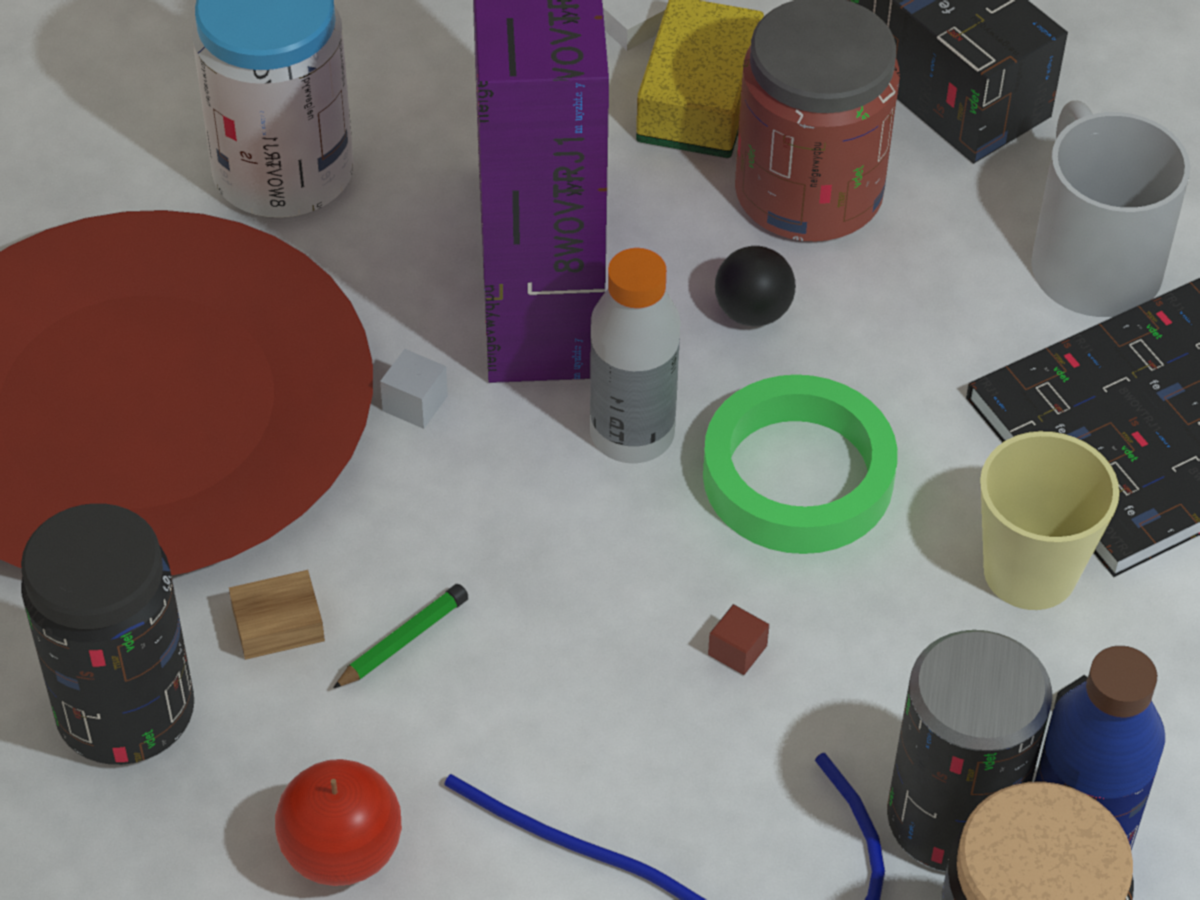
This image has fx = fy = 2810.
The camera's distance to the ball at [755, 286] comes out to 155 cm.
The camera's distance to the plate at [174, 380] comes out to 155 cm.
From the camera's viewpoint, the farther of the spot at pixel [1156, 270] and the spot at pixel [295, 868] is the spot at pixel [1156, 270].
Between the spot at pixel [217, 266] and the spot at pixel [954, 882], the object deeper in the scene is the spot at pixel [217, 266].
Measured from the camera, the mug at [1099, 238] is 154 cm away.
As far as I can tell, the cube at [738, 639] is 143 cm from the camera.
